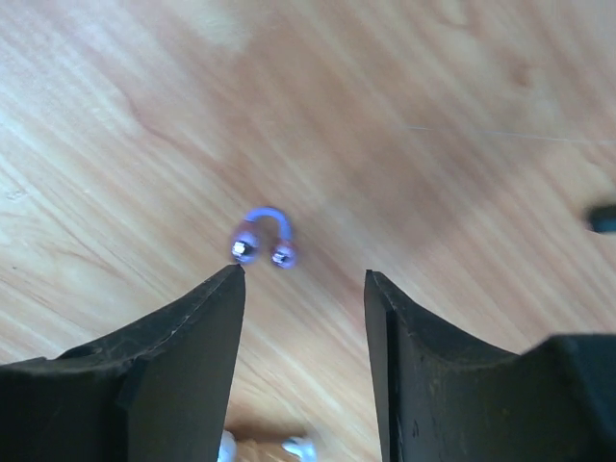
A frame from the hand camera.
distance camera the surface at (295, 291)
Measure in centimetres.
The surface at (295, 291) sits about 19.2 cm away.
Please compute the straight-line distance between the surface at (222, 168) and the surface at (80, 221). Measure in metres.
Straight line: 0.065 m.
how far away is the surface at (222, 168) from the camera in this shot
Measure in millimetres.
Estimated at 169 mm.
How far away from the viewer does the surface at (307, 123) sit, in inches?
Somewhere near 6.4 in.
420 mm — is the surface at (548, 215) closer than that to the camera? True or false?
true
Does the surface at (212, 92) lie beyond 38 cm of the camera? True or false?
false
